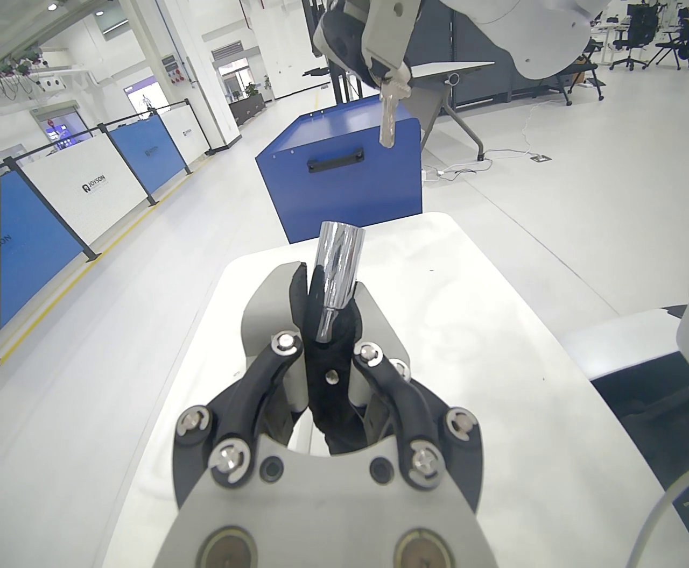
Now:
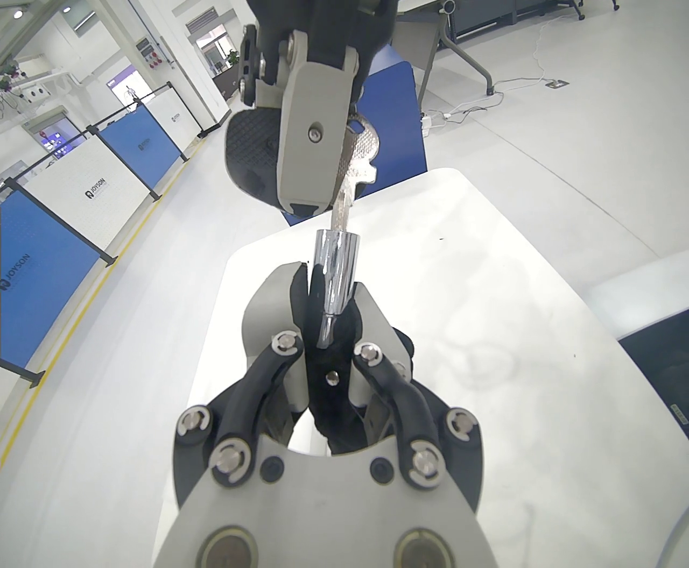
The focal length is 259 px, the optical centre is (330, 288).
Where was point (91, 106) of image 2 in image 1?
[104, 106]
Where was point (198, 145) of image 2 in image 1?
[204, 161]
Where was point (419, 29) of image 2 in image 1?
[425, 95]
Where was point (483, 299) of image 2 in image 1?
[466, 325]
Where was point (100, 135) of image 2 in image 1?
[109, 134]
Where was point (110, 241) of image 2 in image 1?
[96, 237]
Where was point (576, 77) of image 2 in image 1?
[559, 154]
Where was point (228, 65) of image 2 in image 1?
[245, 96]
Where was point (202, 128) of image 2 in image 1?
[211, 146]
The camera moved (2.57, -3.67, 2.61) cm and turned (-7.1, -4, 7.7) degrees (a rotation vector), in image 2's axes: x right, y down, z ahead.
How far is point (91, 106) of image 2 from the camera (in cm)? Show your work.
Same point in image 1: (104, 106)
Lens distortion: too large to triangulate
Depth by eye ≈ 435.9 cm
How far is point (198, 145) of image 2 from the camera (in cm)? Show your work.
Same point in image 1: (204, 161)
Lens distortion: small
Without the rotation = (204, 161) rotated by (7.1, 4, -7.7) degrees = (200, 142)
Disparity in y = 142 − 145 = -3 px, too small to triangulate
Depth by eye ≈ 522.5 cm
